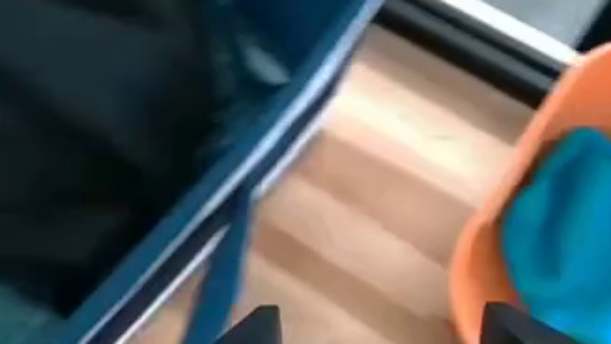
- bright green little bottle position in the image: Not in frame
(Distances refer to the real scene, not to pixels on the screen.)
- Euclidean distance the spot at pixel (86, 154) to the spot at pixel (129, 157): 1.2cm
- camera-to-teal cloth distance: 26.4cm
